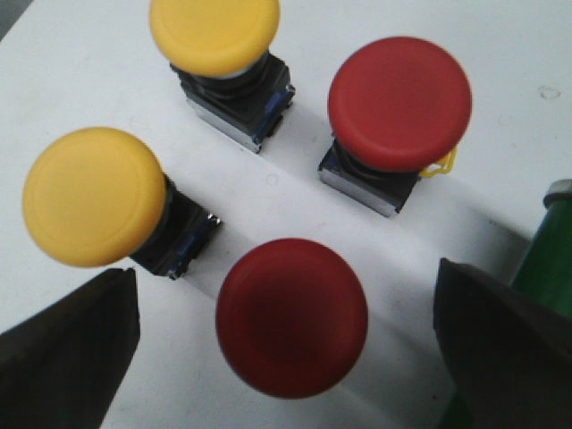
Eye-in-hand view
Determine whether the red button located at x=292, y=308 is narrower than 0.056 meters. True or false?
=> true
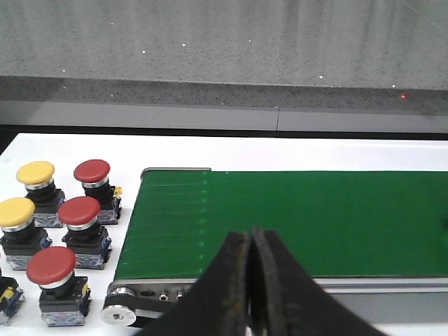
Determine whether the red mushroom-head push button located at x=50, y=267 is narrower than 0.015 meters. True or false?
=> false
